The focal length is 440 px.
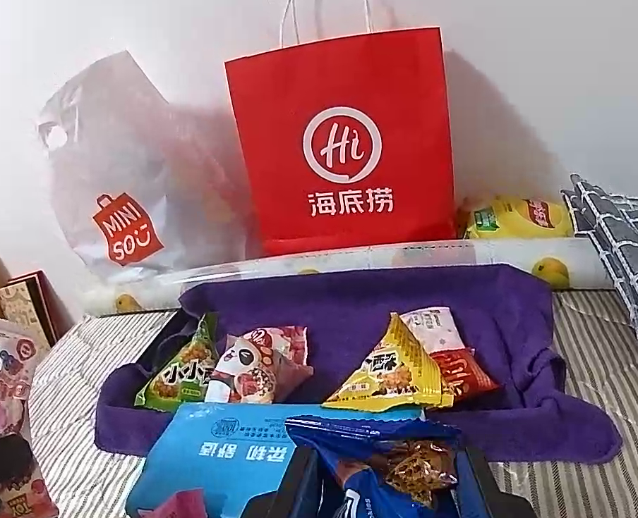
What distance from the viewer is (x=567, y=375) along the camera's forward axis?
0.941 feet

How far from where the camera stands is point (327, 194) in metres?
0.478

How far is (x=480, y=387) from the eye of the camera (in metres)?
0.263

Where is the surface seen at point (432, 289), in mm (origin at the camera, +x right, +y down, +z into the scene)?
(109, 28, 406)

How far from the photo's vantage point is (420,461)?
10.2 centimetres

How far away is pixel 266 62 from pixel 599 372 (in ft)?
1.412

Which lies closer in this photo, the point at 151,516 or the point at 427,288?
the point at 151,516

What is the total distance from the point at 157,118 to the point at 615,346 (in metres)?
0.536

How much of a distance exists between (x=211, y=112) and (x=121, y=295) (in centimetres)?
27.0

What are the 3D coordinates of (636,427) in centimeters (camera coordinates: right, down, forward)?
(21.6, 10.7, 22.1)

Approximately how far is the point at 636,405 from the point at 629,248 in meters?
0.148

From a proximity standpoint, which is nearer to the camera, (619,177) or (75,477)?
(75,477)

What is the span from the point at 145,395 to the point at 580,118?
1.834ft

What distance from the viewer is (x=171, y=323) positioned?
0.415m

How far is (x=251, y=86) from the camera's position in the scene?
1.447ft

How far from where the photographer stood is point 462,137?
51.8cm

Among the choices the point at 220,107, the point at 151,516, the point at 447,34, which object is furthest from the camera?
the point at 220,107

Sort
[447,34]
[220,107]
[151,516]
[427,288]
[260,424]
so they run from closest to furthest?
[151,516] < [260,424] < [427,288] < [447,34] < [220,107]

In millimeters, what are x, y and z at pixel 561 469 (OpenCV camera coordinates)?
(146, 124, 210)

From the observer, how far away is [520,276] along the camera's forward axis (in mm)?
371

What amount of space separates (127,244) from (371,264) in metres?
0.312

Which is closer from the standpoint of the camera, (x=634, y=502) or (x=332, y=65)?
(x=634, y=502)

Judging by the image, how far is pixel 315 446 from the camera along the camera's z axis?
0.109 meters
